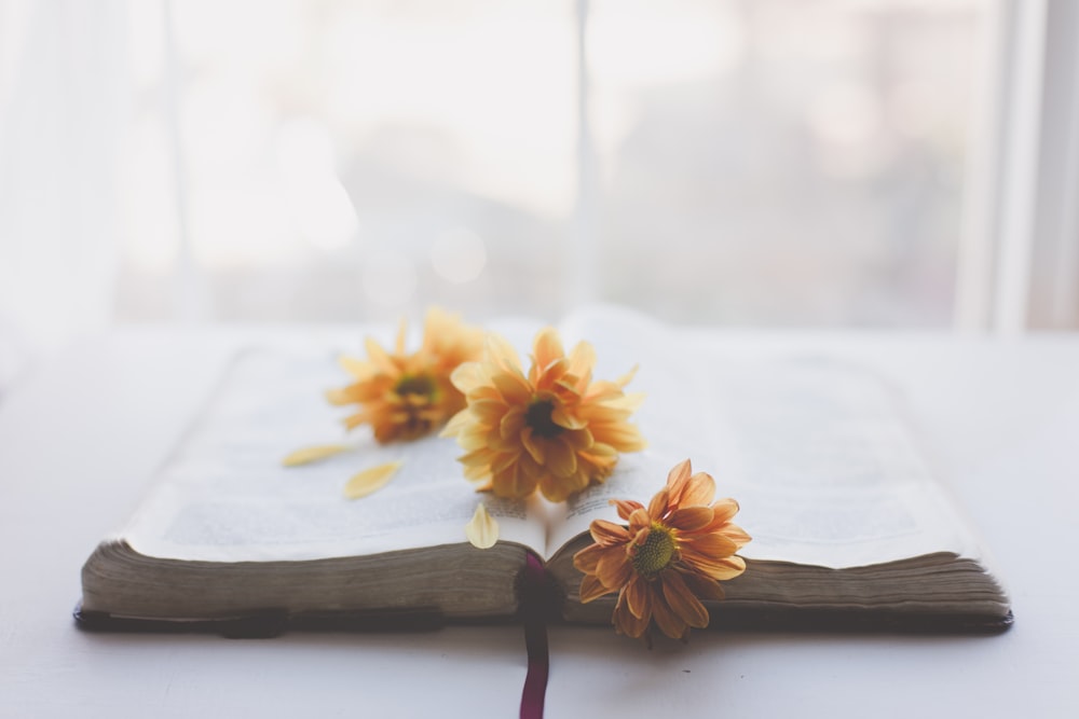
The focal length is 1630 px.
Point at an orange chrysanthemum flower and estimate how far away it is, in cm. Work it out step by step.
Pixel: (542, 420)
Endpoints: (458, 414), (637, 429)
Span in pixels = sqrt((637 - 458)**2 + (429 - 414)**2) = 180 px
Physical span ~ 6.1 cm
Depth = focal length * physical span / span in pixels = 1630 * 6.1 / 180 = 55.2 cm
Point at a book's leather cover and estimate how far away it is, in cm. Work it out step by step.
Pixel: (431, 619)
Endpoints: (74, 619), (1013, 619)
Span in pixels = 1013 - 74 = 939 px
Physical span ~ 30.4 cm
Depth = focal length * physical span / span in pixels = 1630 * 30.4 / 939 = 52.8 cm
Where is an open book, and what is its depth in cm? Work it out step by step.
Pixel: (421, 554)
Endpoints: (97, 548), (939, 489)
Span in pixels = sqrt((939 - 97)**2 + (548 - 489)**2) = 844 px
Physical span ~ 28.9 cm
Depth = focal length * physical span / span in pixels = 1630 * 28.9 / 844 = 55.8 cm
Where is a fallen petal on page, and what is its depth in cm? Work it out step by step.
Pixel: (314, 454)
Endpoints: (281, 461), (352, 445)
Span in pixels = sqrt((352 - 281)**2 + (461 - 445)**2) = 73 px
Physical span ~ 2.8 cm
Depth = focal length * physical span / span in pixels = 1630 * 2.8 / 73 = 62.5 cm
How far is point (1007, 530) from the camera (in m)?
0.60
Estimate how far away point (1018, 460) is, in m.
0.66
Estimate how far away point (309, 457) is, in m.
0.62
